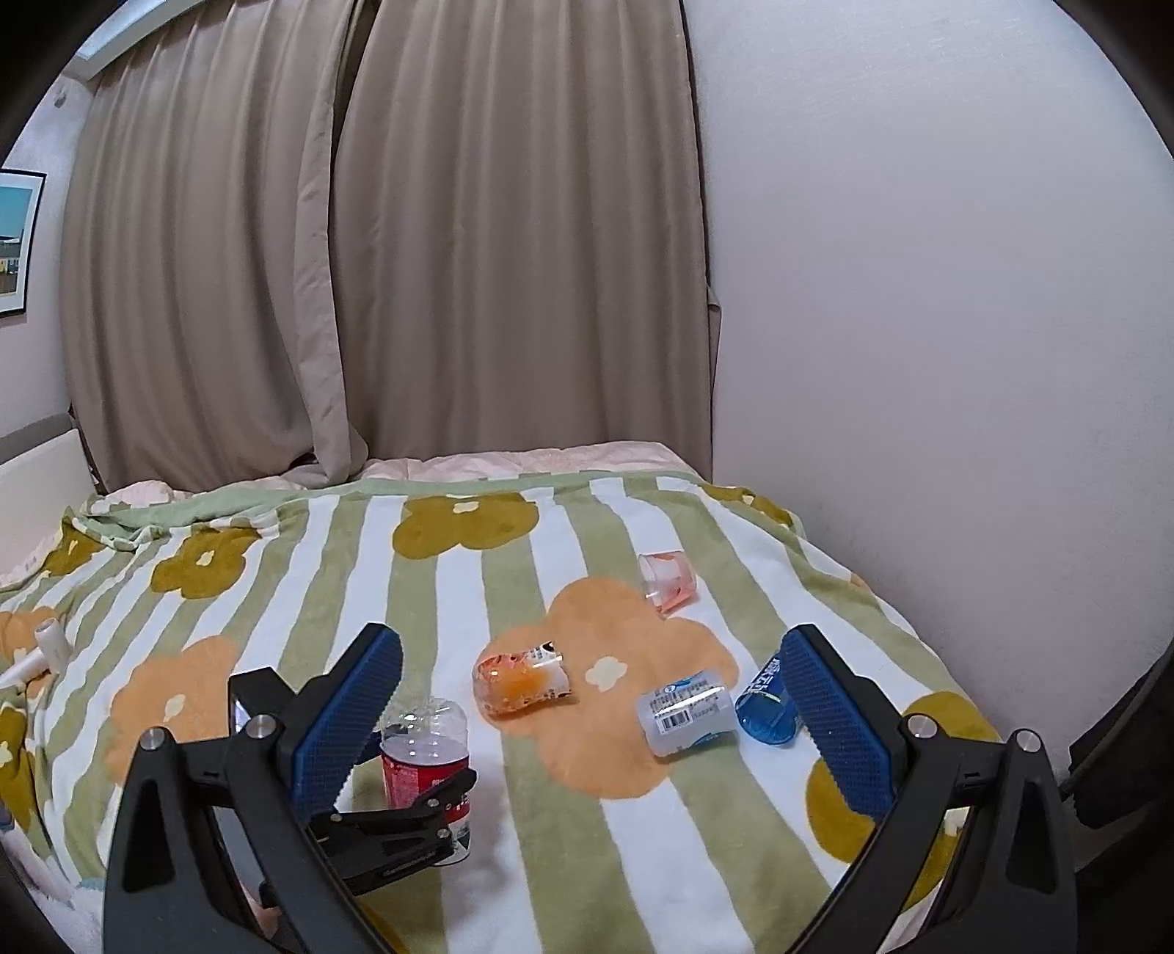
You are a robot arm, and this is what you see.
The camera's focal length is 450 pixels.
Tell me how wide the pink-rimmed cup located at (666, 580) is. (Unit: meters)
0.063 m
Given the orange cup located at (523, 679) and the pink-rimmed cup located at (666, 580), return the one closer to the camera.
the orange cup
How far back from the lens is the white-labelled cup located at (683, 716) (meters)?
0.320 m
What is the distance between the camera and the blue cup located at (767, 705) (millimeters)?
328 mm
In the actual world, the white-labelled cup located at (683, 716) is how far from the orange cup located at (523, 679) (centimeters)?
14.8 cm
